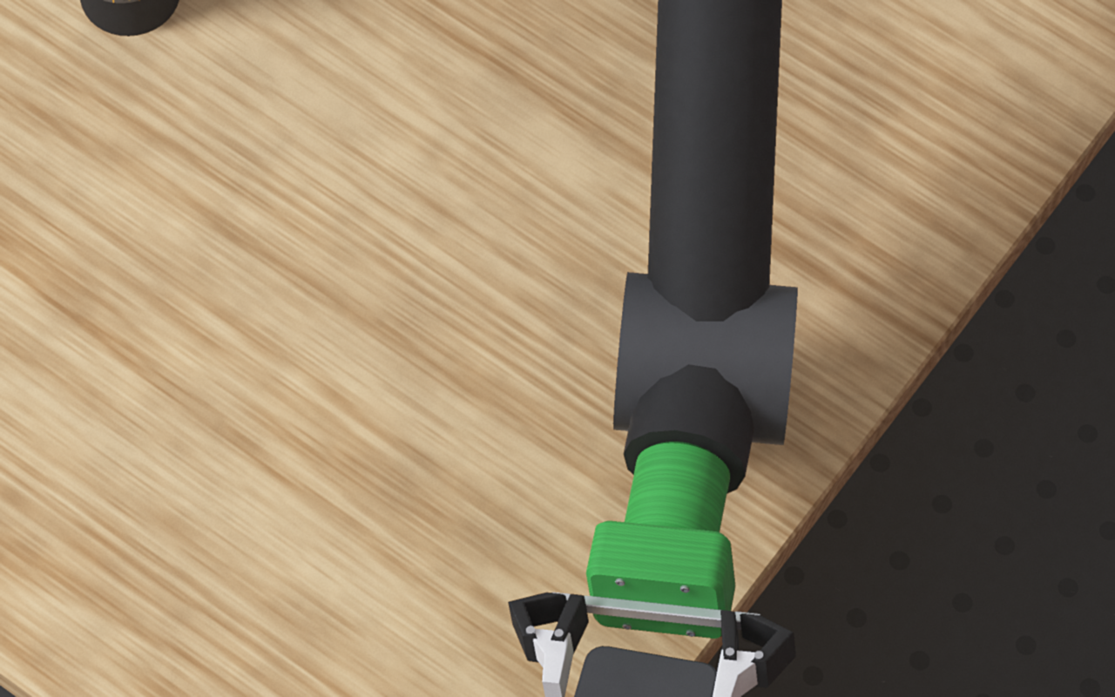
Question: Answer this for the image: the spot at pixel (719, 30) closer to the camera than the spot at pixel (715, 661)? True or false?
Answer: true

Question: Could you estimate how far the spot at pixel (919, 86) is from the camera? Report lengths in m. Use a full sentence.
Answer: From where the picture was taken, the spot at pixel (919, 86) is about 2.3 meters away.

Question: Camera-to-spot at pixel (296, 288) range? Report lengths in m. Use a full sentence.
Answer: The distance between the lens and the spot at pixel (296, 288) is 2.3 meters.

